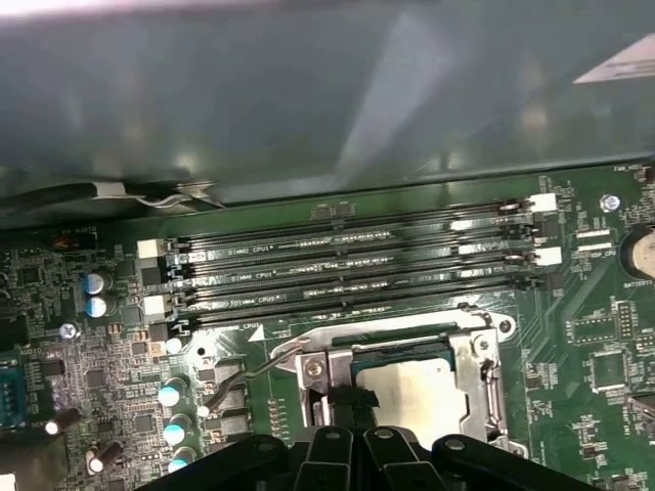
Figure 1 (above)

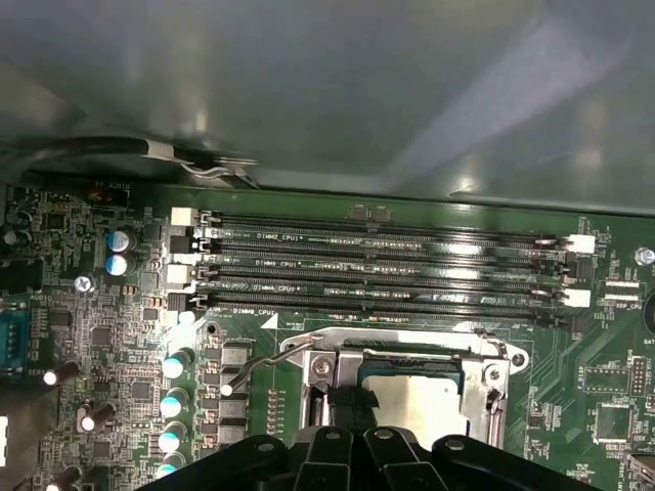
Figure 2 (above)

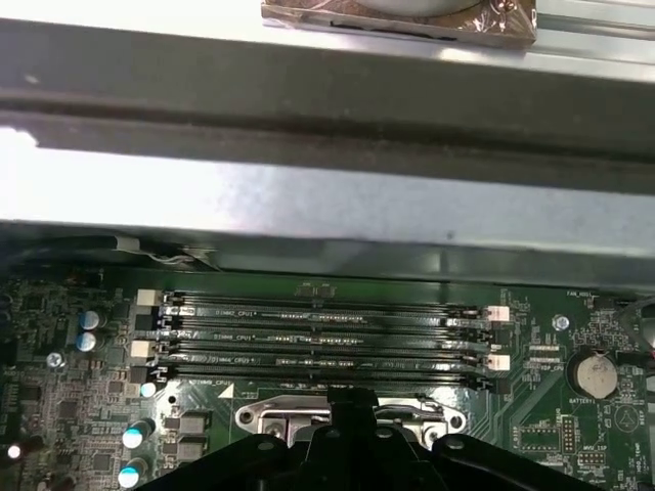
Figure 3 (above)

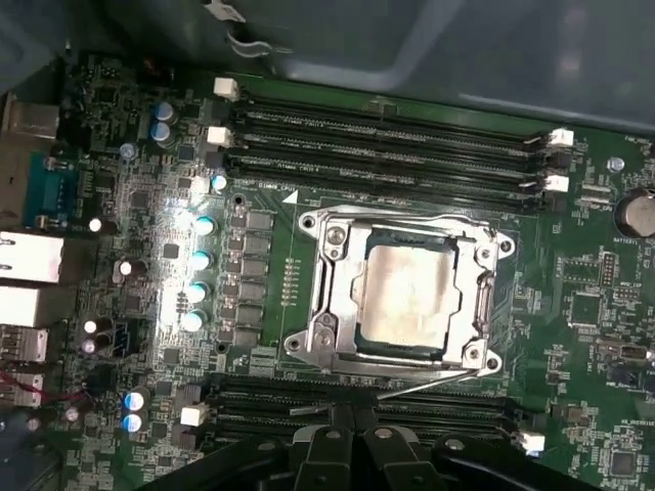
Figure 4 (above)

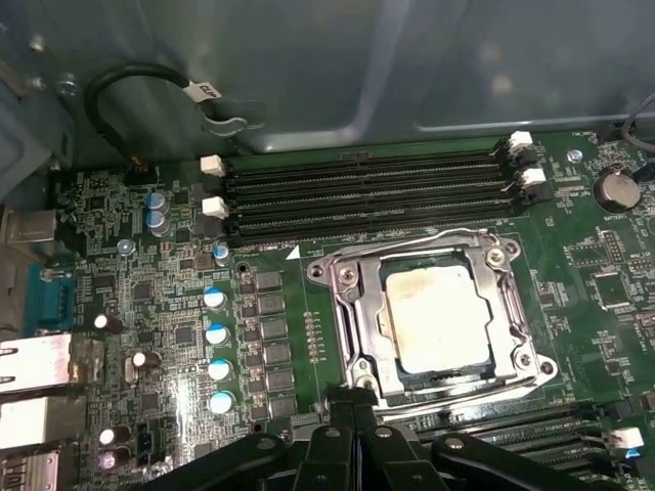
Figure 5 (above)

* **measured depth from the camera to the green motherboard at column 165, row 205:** 18.3 centimeters
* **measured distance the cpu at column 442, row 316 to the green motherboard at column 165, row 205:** 13.3 centimeters
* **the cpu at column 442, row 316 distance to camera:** 17.5 centimeters
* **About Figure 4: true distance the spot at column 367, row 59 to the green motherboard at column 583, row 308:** 15.8 centimeters
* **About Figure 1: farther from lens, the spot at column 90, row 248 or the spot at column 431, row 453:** The spot at column 90, row 248
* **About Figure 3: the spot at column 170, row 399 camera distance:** 17.7 centimeters
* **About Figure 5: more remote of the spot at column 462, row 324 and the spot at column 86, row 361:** The spot at column 462, row 324
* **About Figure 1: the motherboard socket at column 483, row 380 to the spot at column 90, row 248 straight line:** 16.9 centimeters
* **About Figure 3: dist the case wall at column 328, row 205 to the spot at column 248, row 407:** 16.1 centimeters
